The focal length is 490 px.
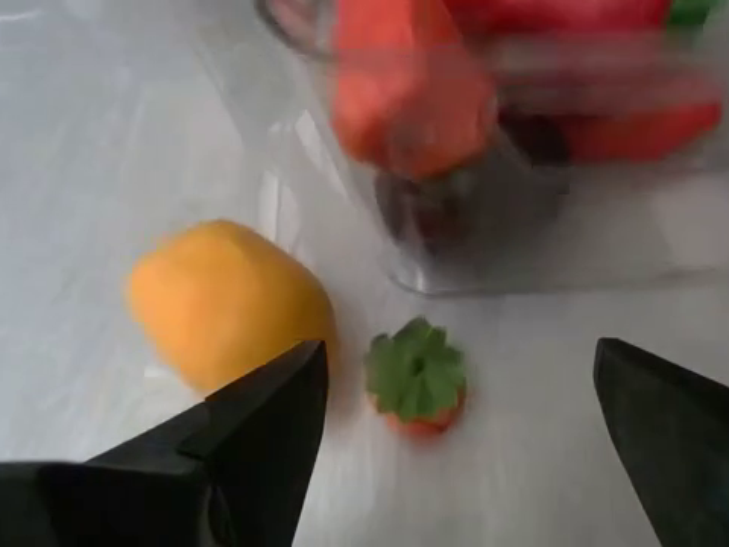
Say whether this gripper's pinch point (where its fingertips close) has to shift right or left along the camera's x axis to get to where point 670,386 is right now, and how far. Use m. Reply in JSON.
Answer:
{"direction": "right", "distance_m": 0.028}

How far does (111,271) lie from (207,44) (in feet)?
0.486

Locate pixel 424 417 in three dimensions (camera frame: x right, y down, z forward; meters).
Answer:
(0.017, 0.041, 0.140)

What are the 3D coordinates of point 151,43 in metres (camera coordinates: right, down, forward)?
(-0.121, -0.131, 0.294)

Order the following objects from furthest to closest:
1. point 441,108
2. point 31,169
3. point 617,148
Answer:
point 31,169
point 617,148
point 441,108

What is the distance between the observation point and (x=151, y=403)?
17.9 cm

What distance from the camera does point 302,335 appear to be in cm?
14.1

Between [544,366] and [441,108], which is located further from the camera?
[544,366]

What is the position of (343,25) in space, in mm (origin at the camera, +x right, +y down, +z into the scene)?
(-4, -57, 114)

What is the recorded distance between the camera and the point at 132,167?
24.2 cm

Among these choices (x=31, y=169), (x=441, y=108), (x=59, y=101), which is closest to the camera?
(x=441, y=108)

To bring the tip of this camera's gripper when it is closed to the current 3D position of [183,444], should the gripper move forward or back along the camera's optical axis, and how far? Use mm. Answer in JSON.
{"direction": "back", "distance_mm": 42}

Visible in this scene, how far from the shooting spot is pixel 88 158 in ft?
0.822

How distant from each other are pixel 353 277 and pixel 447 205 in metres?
0.059

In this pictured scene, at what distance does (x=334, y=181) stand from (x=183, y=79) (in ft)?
0.384

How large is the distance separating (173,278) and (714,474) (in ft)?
0.448

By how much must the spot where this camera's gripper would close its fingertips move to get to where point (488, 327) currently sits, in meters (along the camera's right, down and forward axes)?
(0.023, -0.001, 0.065)

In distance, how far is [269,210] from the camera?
21.7 cm

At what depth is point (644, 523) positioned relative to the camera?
134mm

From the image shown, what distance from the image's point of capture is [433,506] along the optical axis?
147 millimetres

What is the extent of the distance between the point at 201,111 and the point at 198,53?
49 millimetres

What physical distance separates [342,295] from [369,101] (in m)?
0.093

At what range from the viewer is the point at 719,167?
0.629 ft

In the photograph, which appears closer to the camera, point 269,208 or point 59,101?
point 269,208

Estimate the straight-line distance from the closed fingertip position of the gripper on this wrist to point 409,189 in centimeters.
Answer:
5.3

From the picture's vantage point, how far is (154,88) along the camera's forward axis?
27.2cm

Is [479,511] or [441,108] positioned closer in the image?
[441,108]
